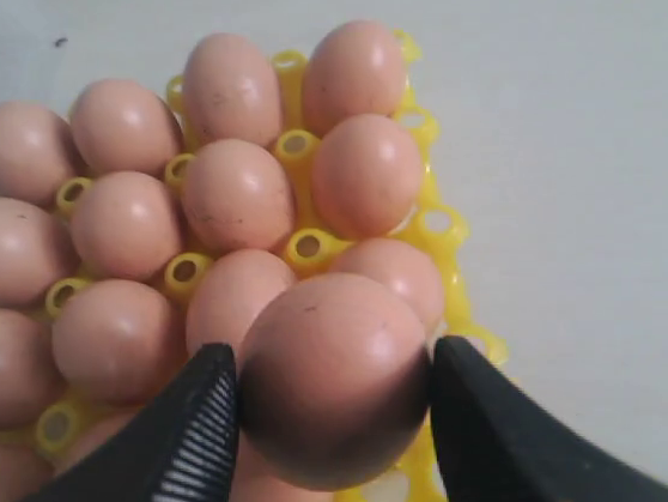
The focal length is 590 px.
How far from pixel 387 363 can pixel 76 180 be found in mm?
192

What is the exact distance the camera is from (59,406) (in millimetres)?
213

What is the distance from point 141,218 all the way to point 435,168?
0.456 ft

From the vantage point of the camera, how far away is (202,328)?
7.53 inches

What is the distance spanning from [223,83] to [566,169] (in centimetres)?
15.7

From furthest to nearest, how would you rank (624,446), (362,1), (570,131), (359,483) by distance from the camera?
(362,1), (570,131), (624,446), (359,483)

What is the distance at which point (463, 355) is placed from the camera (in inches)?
4.30

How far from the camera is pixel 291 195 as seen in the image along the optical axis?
0.228 meters

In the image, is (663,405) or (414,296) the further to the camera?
(663,405)

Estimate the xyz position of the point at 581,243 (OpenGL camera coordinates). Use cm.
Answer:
(10.6, 0.3, -25.6)

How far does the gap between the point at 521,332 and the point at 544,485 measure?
18.2cm

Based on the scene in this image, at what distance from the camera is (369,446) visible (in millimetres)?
80

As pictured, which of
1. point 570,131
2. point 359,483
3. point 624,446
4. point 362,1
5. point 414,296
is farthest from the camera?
point 362,1

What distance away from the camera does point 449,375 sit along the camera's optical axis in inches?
4.21

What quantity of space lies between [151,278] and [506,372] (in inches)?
5.71

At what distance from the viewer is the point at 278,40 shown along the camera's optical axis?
0.329 m

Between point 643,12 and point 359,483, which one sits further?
point 643,12

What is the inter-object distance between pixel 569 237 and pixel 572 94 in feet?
0.250

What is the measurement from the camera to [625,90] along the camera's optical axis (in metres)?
0.281

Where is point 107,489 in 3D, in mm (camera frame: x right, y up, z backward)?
(-27, -29, -73)

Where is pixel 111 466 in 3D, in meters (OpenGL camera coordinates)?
(-0.029, -0.028, -0.078)

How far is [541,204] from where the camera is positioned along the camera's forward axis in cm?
26.5

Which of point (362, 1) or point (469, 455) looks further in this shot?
point (362, 1)
